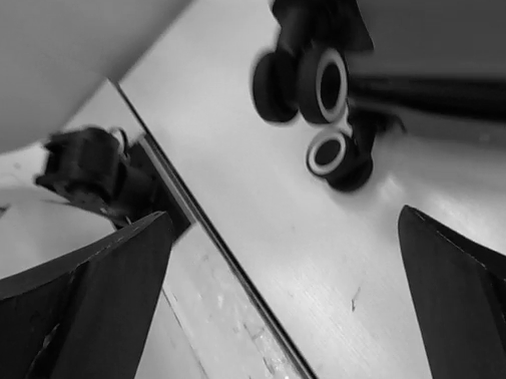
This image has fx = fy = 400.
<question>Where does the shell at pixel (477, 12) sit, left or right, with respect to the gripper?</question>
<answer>The shell at pixel (477, 12)? right.</answer>
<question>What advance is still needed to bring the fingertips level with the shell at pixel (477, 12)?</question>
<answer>The shell at pixel (477, 12) is 13.6 cm ahead.</answer>
